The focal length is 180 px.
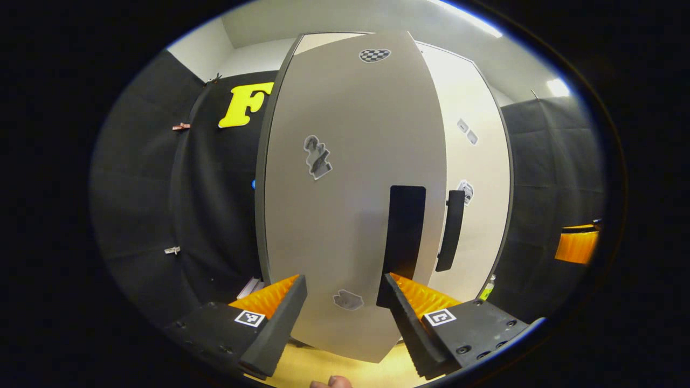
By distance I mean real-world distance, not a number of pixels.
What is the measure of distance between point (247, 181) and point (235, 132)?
0.30 m

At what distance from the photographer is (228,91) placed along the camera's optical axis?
0.64m

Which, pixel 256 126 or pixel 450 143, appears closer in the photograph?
pixel 450 143

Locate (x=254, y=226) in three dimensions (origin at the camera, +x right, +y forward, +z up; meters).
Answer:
(-0.411, 0.691, -0.158)

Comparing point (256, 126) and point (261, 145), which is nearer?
point (261, 145)

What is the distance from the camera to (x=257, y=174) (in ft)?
0.81

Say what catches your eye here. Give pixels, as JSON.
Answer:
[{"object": "dark vertical handle", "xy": [404, 231]}]

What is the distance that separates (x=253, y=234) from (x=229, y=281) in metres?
0.35

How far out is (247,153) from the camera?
68.5cm

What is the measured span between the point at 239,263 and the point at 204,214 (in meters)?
0.32

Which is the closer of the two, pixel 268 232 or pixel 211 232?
pixel 268 232

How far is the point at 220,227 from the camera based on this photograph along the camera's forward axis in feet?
2.11

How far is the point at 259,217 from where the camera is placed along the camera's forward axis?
0.816ft

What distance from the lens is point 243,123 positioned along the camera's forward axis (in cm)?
67.6

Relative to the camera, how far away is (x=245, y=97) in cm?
66.7

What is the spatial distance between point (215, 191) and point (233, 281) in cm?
52.2

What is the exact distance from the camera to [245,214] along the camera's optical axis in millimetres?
683

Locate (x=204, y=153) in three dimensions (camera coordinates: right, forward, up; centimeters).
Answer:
(-69.9, 62.0, 23.7)
